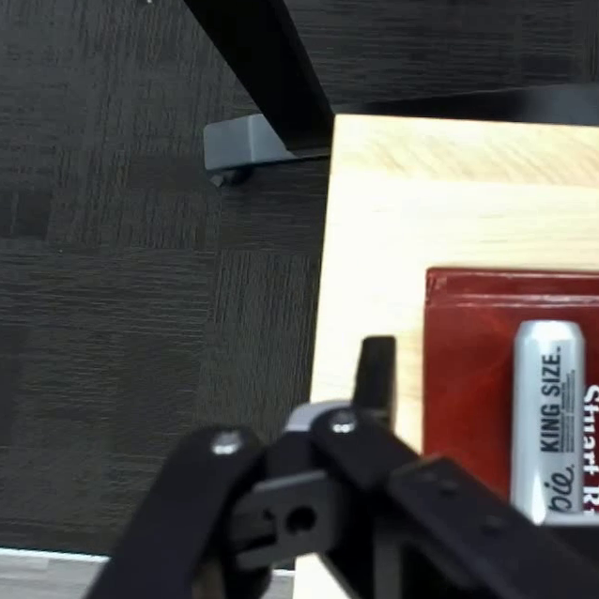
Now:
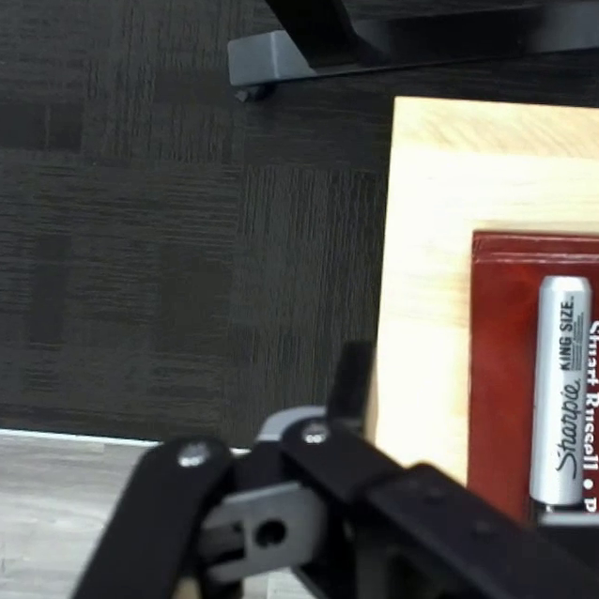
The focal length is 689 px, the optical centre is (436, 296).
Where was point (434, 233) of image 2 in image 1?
[382, 279]
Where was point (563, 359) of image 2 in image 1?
[549, 435]
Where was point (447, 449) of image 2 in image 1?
hidden
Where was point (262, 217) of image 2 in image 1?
[234, 305]
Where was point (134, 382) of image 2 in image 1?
[87, 487]
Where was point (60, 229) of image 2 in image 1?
[18, 320]
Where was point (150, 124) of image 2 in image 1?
[121, 210]
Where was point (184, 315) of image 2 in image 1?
[146, 411]
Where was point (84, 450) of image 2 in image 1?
[25, 565]
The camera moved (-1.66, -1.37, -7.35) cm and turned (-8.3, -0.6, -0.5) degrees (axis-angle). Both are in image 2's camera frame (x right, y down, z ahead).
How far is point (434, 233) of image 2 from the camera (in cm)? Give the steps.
In image 1: (382, 279)
Lens distortion: small
With the camera's turn undone = (382, 279) rotated by (8.3, 0.6, 0.5) degrees = (389, 178)
Disparity in y = 178 - 233 = -55 px
Pixels from centre = 178 - 296 = -118 px
Depth = (focal length * move down - pixels from centre * move ahead) / disparity = (689 * (-1.37) - (-118) * (-7.35)) / (-55) = (-943.93 - 867.3) / (-55) = -1811.23 / (-55) = 32.9 cm
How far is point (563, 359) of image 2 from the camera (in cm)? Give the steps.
In image 1: (549, 435)
Lens distortion: small
With the camera's turn undone = (549, 435) rotated by (8.3, 0.6, 0.5) degrees = (554, 335)
Disparity in y = 335 - 359 = -24 px
Pixels from centre = 335 - 296 = 39 px
Depth = (focal length * move down - pixels from centre * move ahead) / disparity = (689 * (-1.37) - 39 * (-7.35)) / (-24) = (-943.93 - (-286.65)) / (-24) = -657.28 / (-24) = 27.4 cm
